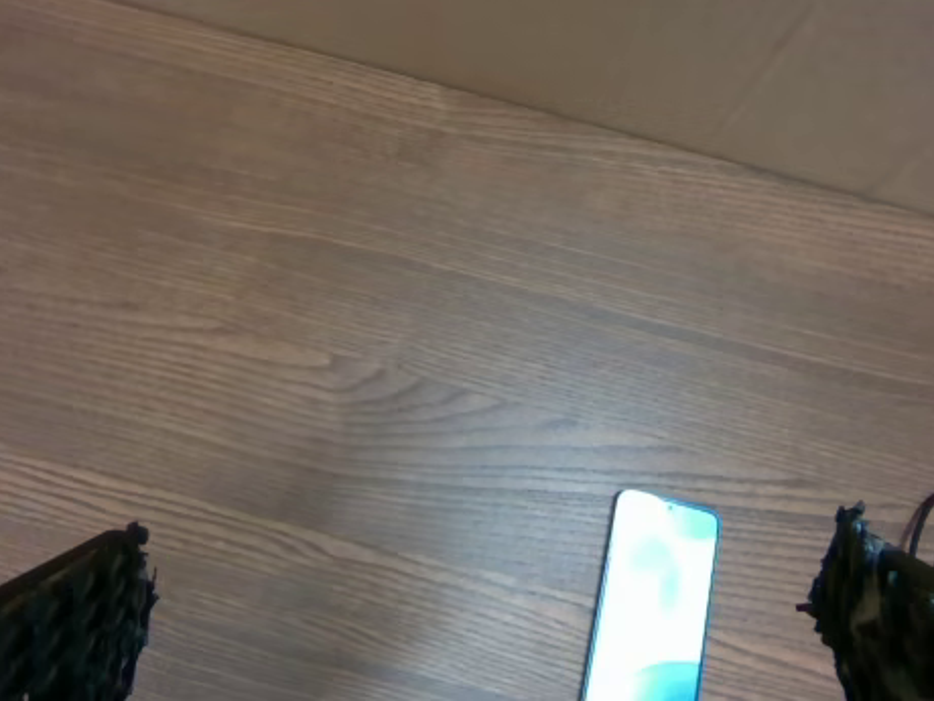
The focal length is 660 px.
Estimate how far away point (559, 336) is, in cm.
51.0
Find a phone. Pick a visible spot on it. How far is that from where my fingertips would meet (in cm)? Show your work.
Where the fingertips would meet: pixel (458, 570), depth ≈ 9.5 cm
Phone: pixel (662, 541), depth ≈ 46.2 cm
Ahead = object depth − fingertip depth = 46.2 − 9.5 = 36.7 cm
Right of the fingertips ≈ 14.0 cm
Down from the fingertips ≈ 11.0 cm
Distance = √(ahead² + right² + down²) = √(36.7² + 14.0² + 11.0²) = 40.8 cm
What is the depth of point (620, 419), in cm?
49.4
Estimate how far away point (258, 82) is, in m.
0.555
